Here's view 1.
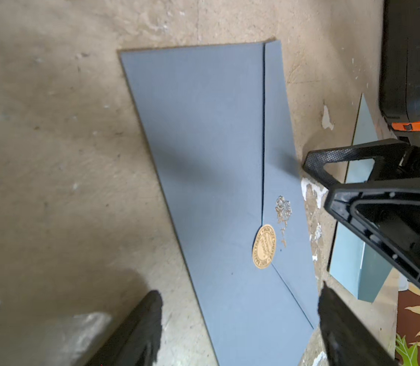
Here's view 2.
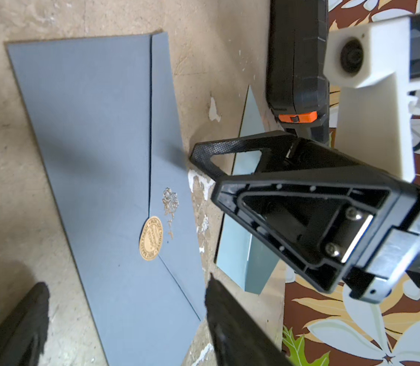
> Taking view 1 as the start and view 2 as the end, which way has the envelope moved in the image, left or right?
Left
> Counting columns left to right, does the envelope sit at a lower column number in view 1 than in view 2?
No
